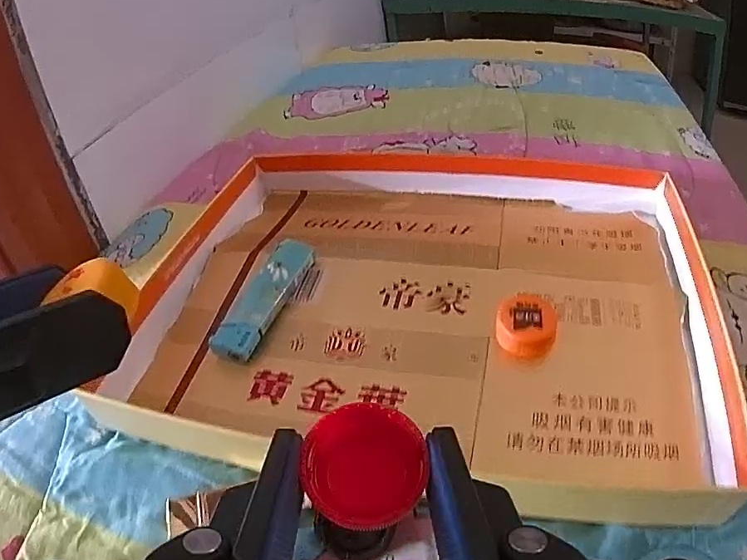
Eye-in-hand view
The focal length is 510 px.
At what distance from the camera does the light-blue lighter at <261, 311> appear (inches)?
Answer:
10 in
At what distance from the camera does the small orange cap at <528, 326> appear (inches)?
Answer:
9 in
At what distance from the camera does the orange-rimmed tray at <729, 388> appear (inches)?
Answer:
7 in
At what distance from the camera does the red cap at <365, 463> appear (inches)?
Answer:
4 in
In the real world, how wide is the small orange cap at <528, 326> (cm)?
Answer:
3 cm
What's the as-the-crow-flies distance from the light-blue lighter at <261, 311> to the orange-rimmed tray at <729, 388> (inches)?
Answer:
9 in
